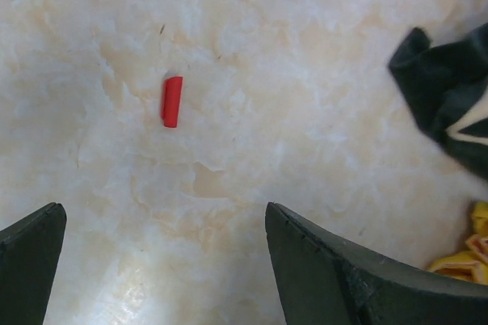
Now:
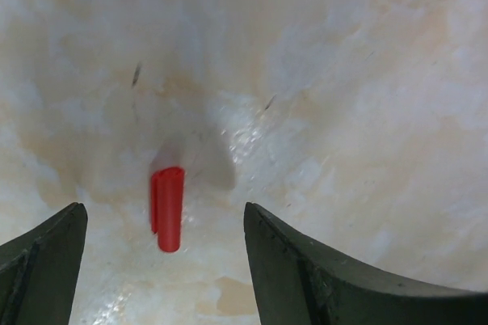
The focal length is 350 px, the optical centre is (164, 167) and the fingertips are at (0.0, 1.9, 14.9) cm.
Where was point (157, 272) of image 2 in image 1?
[160, 151]
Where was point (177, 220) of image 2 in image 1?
[177, 107]
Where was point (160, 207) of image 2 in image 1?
[169, 97]
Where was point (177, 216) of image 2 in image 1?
[177, 104]
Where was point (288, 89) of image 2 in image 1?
[228, 51]
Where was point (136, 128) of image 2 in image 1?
[159, 56]
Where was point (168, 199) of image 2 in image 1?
[173, 94]
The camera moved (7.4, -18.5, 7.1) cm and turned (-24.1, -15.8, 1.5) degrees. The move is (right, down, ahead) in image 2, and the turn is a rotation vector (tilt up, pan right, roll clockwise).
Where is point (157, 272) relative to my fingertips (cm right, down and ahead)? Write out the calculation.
In image 1: (160, 151)
Lens distortion: small
With the camera's turn undone = (160, 151) rotated by (24.1, 15.8, -1.5) degrees = (263, -15)
Shift in y = -15 - 272 = -287 px
Pixels from centre = -15 - 167 = -182 px
Depth = (focal length * move down - pixels from centre * move ahead) / shift = (350 * (-18.5) - (-182) * 7.1) / (-287) = (-6475 - (-1292.2)) / (-287) = -5182.8 / (-287) = 18.1 cm
Right of the camera = (x - centre x) * depth / focal length = (157 - 164) * 18.1 / 350 = -0.4 cm
Down from the camera = (y - centre y) * depth / focal length = (272 - 167) * 18.1 / 350 = 5.4 cm
Offset = (right, down, depth) - fingertips = (-0.4, 5.4, 18.1) - (0.0, 1.9, 14.9) = (-0.4, 3.5, 3.2) cm
Between the fingers? no
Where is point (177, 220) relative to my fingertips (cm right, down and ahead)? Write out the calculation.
In image 1: (177, 107)
Lens distortion: small
With the camera's turn undone = (177, 107) rotated by (24.1, 15.8, -1.5) degrees = (287, -80)
Shift in y = -80 - 220 = -300 px
Pixels from centre = -80 - 167 = -247 px
Depth = (focal length * move down - pixels from centre * move ahead) / shift = (350 * (-18.5) - (-247) * 7.1) / (-300) = (-6475 - (-1753.7)) / (-300) = -4721.3 / (-300) = 15.7 cm
Right of the camera = (x - centre x) * depth / focal length = (177 - 164) * 15.7 / 350 = 0.6 cm
Down from the camera = (y - centre y) * depth / focal length = (220 - 167) * 15.7 / 350 = 2.4 cm
Offset = (right, down, depth) - fingertips = (0.6, 2.4, 15.7) - (0.0, 1.9, 14.9) = (0.6, 0.5, 0.8) cm
Between the fingers? yes
